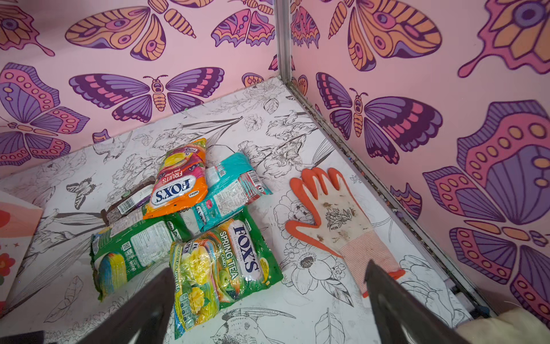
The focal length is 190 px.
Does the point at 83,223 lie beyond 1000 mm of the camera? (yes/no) no
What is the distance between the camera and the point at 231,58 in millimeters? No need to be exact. 589 mm
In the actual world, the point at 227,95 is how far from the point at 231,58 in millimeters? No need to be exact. 103 mm
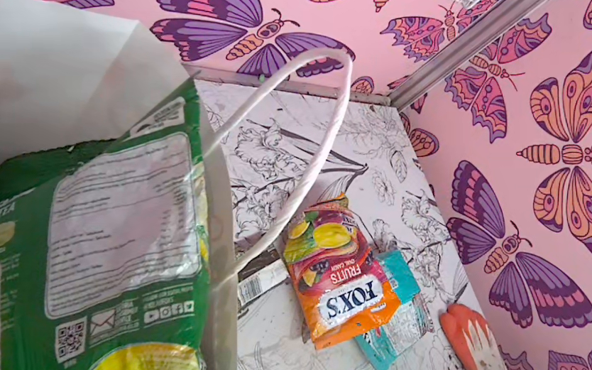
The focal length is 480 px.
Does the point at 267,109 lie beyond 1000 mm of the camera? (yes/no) no
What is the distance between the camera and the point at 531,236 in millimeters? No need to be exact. 798 mm
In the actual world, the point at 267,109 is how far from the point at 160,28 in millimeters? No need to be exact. 176 mm
